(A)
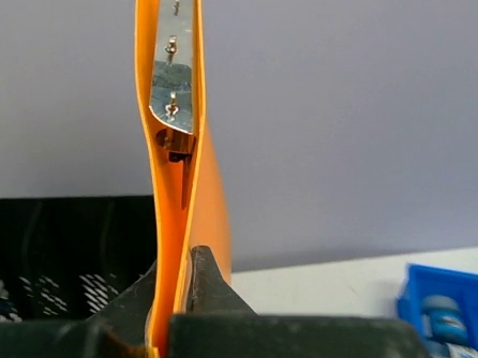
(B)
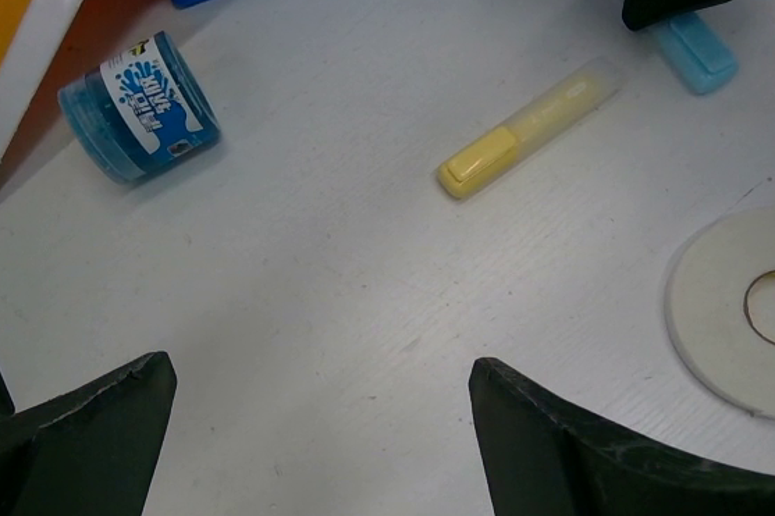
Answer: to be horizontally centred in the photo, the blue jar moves right.
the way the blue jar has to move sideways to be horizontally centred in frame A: left.
